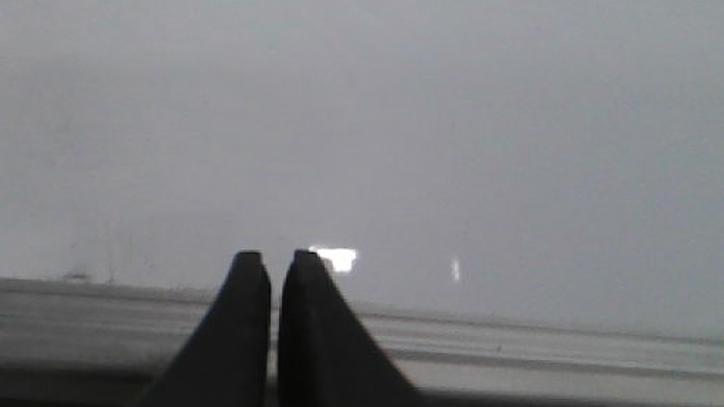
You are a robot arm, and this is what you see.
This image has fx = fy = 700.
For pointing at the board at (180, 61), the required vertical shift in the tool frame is up.
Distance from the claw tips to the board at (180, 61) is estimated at 7.5 cm.
